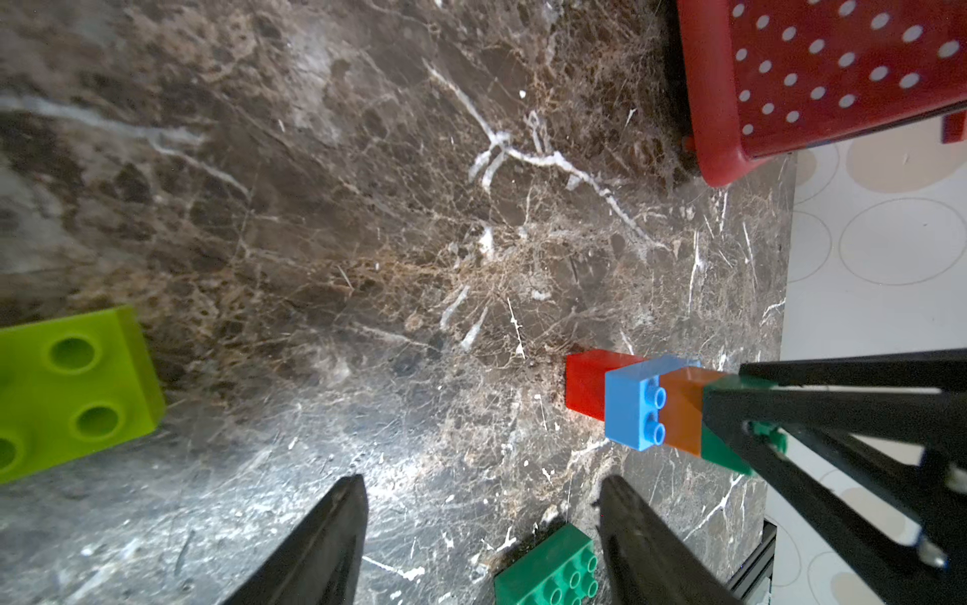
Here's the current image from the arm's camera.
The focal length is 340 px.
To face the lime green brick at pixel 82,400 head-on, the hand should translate 9 centimetres left and 3 centimetres up.
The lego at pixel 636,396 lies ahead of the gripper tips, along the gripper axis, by 6 centimetres.
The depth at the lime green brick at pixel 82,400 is 8 centimetres.
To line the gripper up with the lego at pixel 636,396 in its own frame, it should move 7 centimetres right and 2 centimetres down.
